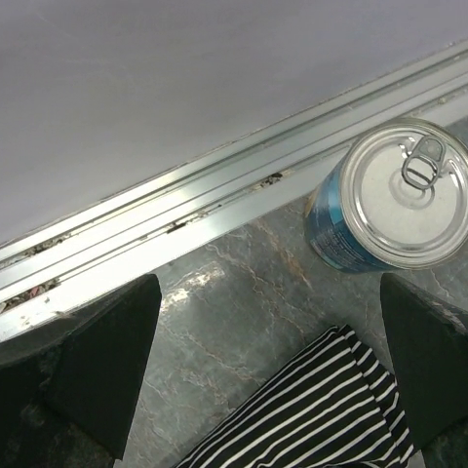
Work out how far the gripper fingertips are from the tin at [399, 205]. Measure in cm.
around 10.0 centimeters
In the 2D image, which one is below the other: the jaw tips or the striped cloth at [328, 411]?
the striped cloth at [328, 411]
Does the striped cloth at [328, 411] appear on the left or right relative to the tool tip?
right
